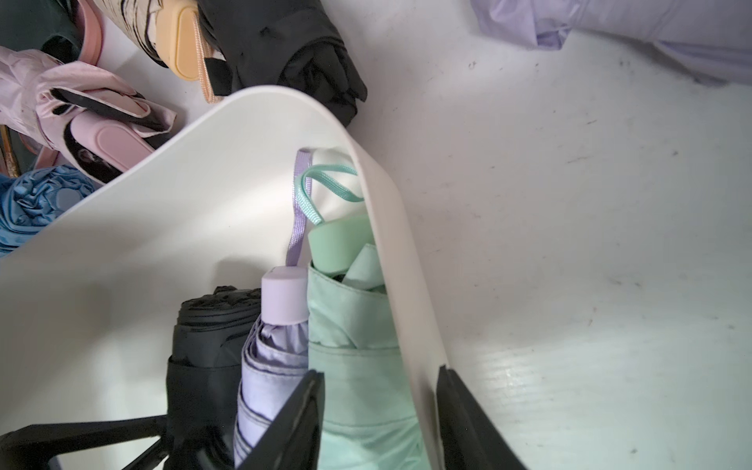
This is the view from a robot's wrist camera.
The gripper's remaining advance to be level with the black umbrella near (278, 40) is 0.091 m.
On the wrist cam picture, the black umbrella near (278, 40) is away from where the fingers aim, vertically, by 0.109 m up.
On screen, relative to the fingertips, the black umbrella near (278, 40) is higher.
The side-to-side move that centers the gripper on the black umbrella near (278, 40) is 0.050 m to the left.
